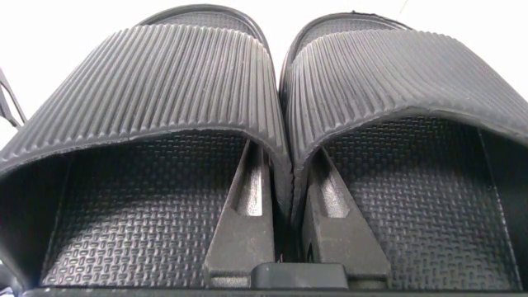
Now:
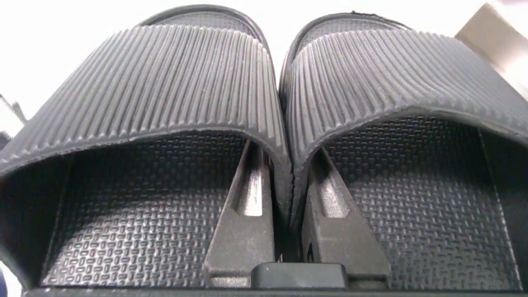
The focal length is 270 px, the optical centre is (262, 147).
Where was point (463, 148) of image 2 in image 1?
moved
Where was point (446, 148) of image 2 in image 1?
moved
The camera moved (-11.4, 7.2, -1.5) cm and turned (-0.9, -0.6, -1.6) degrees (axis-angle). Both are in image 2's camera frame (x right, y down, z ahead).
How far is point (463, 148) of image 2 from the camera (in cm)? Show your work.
Match in image 1: it moved, so can't triangulate
Estimated depth ≈ 11.7 cm
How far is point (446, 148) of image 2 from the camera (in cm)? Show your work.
Match in image 1: it moved, so can't triangulate
Estimated depth ≈ 11.9 cm
